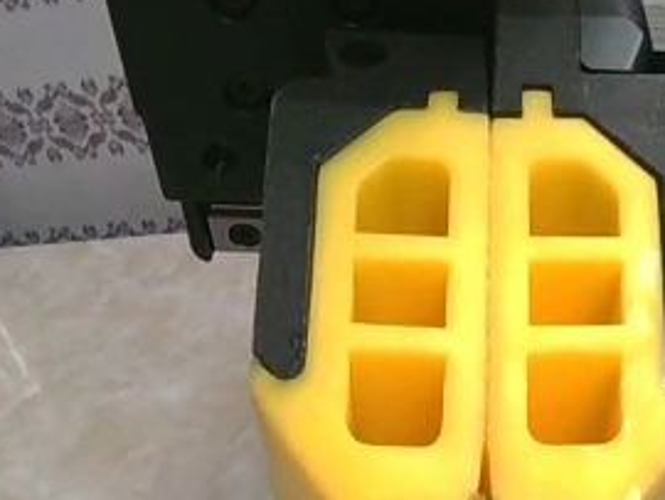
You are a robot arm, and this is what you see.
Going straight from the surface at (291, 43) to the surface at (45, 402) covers 56.0 cm.
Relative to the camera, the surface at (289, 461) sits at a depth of 10.2 cm.
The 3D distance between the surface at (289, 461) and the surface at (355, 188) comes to 3.2 cm.
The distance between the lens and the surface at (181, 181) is 15.7 cm.
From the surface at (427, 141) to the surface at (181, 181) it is 5.5 cm.
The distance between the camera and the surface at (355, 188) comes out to 11.3 cm.
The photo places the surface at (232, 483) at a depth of 53.9 cm.
